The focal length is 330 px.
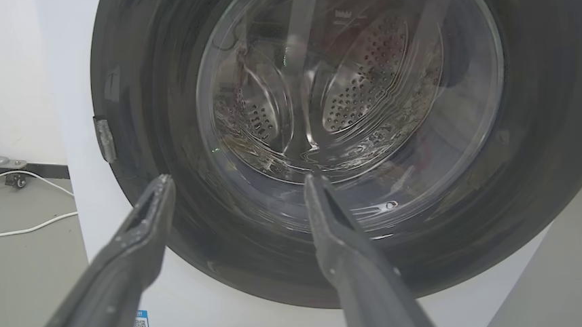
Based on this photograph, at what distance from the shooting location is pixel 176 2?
0.277m

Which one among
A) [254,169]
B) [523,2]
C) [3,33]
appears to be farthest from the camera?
[3,33]

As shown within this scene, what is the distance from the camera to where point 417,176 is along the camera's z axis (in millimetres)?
423

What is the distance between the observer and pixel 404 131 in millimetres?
435

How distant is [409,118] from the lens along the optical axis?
1.396ft

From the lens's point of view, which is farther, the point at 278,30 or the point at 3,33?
the point at 3,33

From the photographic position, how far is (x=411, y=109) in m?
0.420

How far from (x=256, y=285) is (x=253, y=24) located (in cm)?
31.4

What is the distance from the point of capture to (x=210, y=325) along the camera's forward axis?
0.515m

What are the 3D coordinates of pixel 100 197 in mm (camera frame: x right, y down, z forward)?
(-231, 41, 379)

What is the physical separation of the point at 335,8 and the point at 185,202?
26.6 cm

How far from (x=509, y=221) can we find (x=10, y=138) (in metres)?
1.128

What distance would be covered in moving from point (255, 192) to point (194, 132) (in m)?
0.112

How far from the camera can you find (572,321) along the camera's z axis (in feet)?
2.538

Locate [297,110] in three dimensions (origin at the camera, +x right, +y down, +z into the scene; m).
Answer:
(0.007, -0.067, 0.427)

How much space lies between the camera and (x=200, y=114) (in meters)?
0.352

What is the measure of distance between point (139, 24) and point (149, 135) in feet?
0.352

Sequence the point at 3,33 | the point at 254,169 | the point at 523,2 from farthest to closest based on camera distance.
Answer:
the point at 3,33 → the point at 254,169 → the point at 523,2

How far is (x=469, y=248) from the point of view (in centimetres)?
40.6

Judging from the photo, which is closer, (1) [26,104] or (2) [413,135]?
(2) [413,135]

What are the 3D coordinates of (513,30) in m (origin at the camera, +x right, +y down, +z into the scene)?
(0.197, -0.118, 0.315)

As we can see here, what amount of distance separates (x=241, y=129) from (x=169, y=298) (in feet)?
0.917

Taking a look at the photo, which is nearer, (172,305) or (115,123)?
(115,123)
